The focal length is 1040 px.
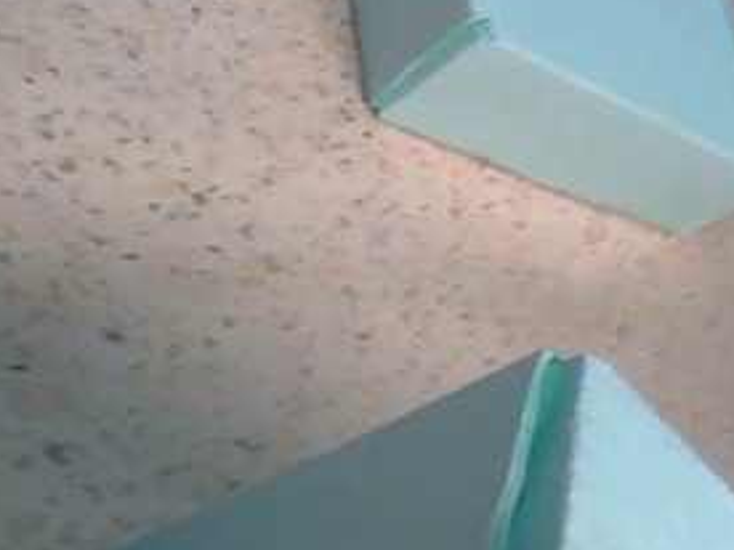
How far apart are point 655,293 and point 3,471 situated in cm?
22.8

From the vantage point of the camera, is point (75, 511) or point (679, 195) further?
point (679, 195)

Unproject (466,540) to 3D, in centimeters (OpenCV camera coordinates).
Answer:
(1.0, 2.5, 9.7)

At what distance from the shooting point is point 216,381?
0.21 metres

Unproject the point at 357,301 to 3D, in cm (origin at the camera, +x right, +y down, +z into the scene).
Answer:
(-0.2, 0.6, 24.4)

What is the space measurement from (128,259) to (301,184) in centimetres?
5.4

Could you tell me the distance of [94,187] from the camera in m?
0.21

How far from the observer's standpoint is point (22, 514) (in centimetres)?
17.1

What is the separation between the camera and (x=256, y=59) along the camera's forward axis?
255mm

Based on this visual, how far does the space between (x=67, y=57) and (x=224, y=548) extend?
0.391 ft

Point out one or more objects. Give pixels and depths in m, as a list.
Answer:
- pale blue paper box [397,538]: 0.107 m

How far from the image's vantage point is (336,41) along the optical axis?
0.28 m

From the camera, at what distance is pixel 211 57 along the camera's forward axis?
0.24m

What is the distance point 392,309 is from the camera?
25.0 cm

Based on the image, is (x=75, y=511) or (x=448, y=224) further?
(x=448, y=224)

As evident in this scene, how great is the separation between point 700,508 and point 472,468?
1.09 inches

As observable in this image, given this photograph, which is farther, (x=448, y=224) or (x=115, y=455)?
(x=448, y=224)

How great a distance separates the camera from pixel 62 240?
19.8cm
